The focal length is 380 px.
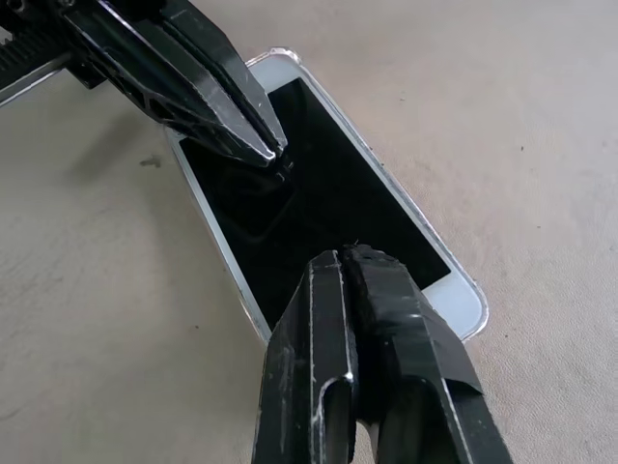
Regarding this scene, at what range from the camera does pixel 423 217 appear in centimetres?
11.6

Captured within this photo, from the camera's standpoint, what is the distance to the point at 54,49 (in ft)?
0.390

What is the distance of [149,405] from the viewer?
0.348 feet

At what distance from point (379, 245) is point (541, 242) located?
5.3cm

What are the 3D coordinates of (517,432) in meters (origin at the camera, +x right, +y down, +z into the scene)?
(0.056, 0.053, 0.100)

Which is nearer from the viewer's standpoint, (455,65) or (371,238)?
(371,238)

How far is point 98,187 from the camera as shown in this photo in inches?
5.21

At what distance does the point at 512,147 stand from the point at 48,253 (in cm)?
16.4

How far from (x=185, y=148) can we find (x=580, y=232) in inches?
5.17

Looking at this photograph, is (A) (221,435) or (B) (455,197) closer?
(A) (221,435)

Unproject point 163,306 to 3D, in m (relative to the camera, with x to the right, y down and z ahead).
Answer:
(-0.043, 0.023, 0.116)

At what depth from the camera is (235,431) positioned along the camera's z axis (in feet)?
0.326

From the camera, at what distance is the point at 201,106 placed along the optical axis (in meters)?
0.107

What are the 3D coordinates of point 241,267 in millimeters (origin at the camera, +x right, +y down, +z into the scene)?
(-19, 11, 113)

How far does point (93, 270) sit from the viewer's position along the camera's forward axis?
0.124 m

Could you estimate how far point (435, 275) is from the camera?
0.108 meters

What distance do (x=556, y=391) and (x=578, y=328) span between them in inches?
0.77

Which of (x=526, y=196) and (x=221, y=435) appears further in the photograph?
(x=526, y=196)

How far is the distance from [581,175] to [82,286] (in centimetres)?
17.0

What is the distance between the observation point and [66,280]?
0.406 feet
